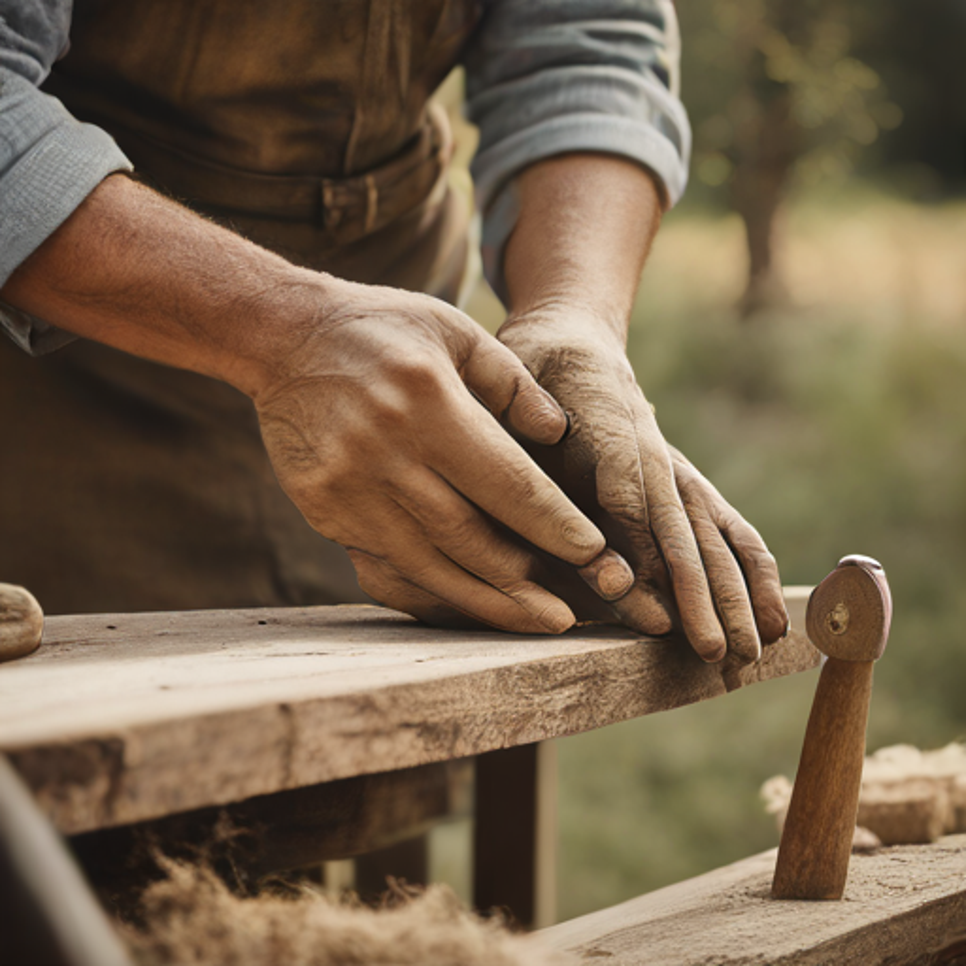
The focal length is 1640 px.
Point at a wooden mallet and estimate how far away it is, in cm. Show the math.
Position in the image: (832, 731)
Edges: (806, 897), (863, 557)
Apparent span = sqrt((863 - 806)^2 + (897 - 557)^2) = 345 px
Real span ≈ 17.7 cm
Depth = focal length * real span / apparent span = 1640 * 17.7 / 345 = 84.1 cm
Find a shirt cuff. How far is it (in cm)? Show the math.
Position in the image: (563, 144)
Edges: (480, 206), (685, 129)
Apparent span = sqrt((685 - 480)^2 + (206 - 129)^2) = 219 px
Real span ≈ 15.2 cm
Depth = focal length * real span / apparent span = 1640 * 15.2 / 219 = 113.8 cm
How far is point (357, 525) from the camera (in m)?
0.866
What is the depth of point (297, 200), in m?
1.141
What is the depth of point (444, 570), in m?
0.863
